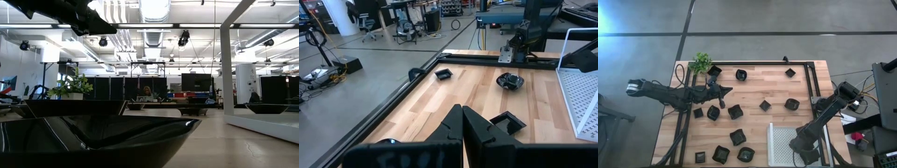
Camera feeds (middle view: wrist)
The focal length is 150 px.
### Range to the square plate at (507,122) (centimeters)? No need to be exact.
37 centimetres

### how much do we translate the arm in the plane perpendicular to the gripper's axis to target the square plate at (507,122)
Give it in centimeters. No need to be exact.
Right: 13 centimetres, then down: 16 centimetres

